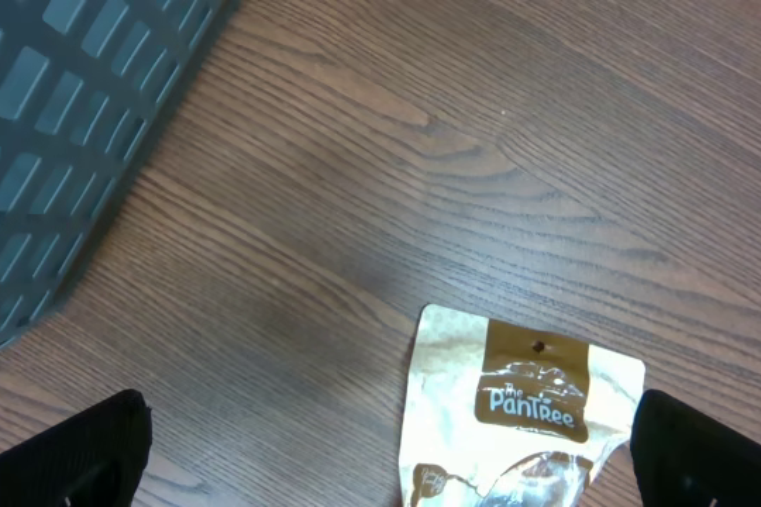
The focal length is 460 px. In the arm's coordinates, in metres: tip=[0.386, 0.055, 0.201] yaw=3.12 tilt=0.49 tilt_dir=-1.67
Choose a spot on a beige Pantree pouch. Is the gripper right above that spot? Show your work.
Beige Pantree pouch: pixel (524, 396)
Where the gripper would land: (367, 315)
Offset right in the picture ≈ 0.097 m
Offset up in the picture ≈ -0.047 m
Picture right, in the arm's axes = (cos(yaw), sin(yaw)) = (cos(3.12), sin(3.12)) = (-1.000, 0.022)
Picture up, in the arm's axes = (-sin(yaw), cos(yaw)) = (-0.022, -1.000)
Move = offset right · picture right + offset up · picture up = 0.097 · (-1.000, 0.022) + (-0.047) · (-0.022, -1.000) = (-0.096, 0.049) m
Goal = tip + move = (0.386, 0.055) + (-0.096, 0.049) = (0.290, 0.104) m
Distance to move = √((-0.096)² + 0.049²) = 0.108 m
Lined up (within 0.02 m)? 0.108 ≥ 0.02, so no
